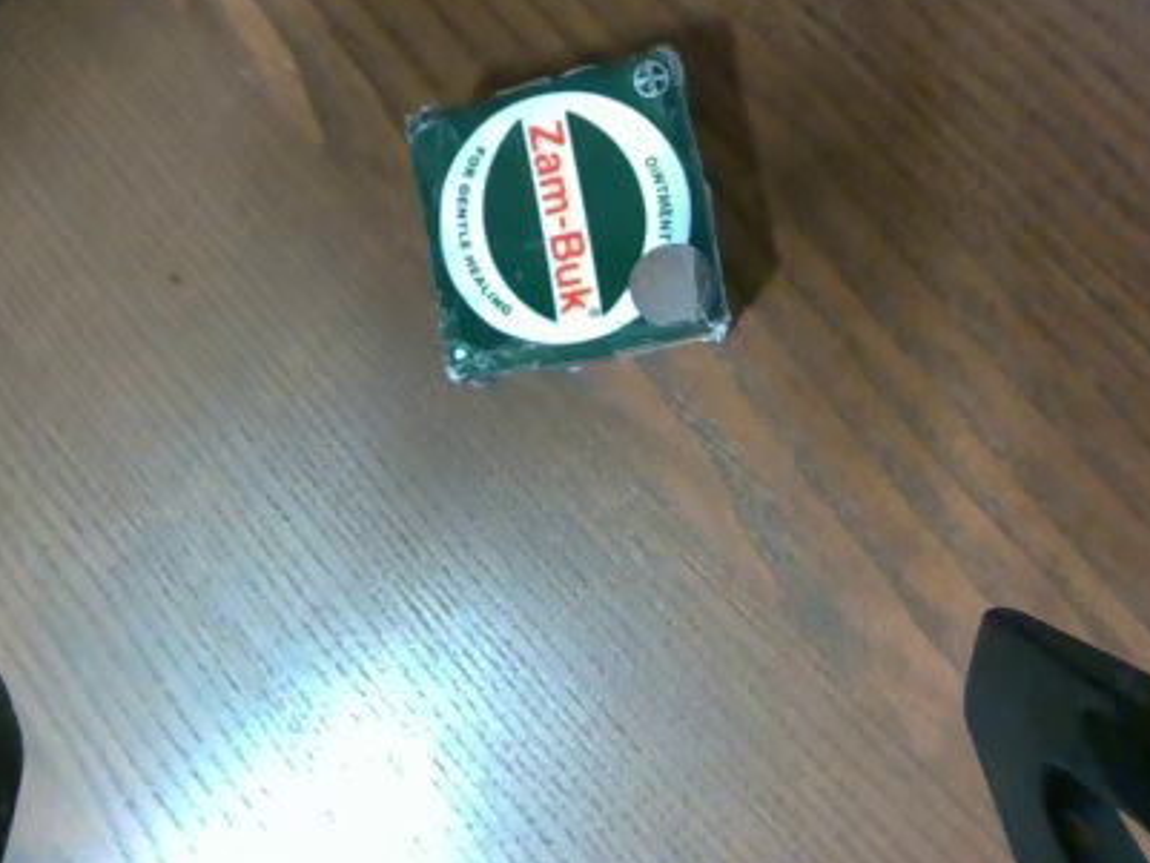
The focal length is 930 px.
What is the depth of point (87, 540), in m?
0.26
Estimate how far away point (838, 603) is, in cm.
20.9
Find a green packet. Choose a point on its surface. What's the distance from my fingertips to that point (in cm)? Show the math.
Where the fingertips would meet: at (462, 721), depth ~ 9.5 cm
Green packet: at (560, 167), depth ~ 20.6 cm
Forward = object depth - fingertip depth = 20.6 - 9.5 = 11.1 cm
Right of the fingertips ~ 2.1 cm
Down from the fingertips ~ -8.2 cm
Straight-line distance = sqrt(forward**2 + right**2 + down**2) = sqrt(11.1**2 + 2.1**2 + (-8.2)**2) = 14.0 cm
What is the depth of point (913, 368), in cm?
20.6
